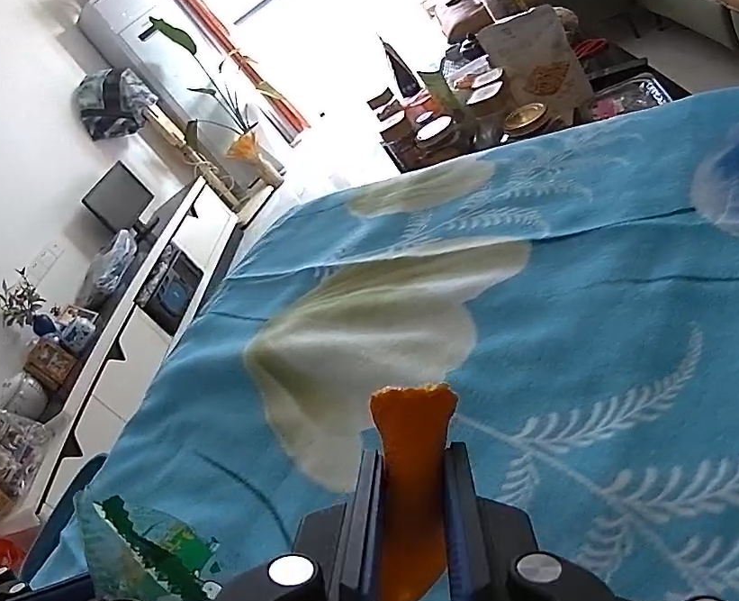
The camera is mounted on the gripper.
Please identify which of the surface at (525, 401) and the surface at (229, 250) is nearest the camera. Answer: the surface at (525, 401)
Depth to the surface at (262, 364), please. Answer: 291 millimetres
What is the depth value of the surface at (645, 531)? Answer: 122 millimetres
Depth of the surface at (130, 244) from the viewer? Answer: 2485 millimetres
Quick one: depth of the surface at (655, 4)? Answer: 1645 millimetres
Can you estimate how far the surface at (645, 531) is from the surface at (130, 244)? Answer: 2683 millimetres
How far is the surface at (668, 99) from me, looking through this camera? Answer: 784 millimetres
